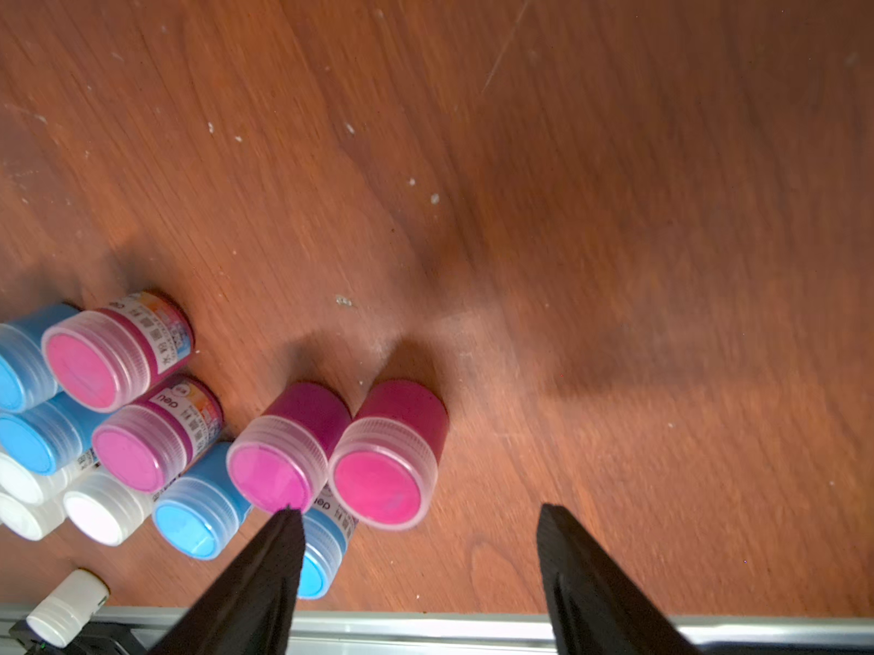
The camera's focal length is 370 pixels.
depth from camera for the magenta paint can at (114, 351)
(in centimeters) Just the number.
12.4

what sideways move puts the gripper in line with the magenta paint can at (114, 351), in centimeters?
left: 10.6

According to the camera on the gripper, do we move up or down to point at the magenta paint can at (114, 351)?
up

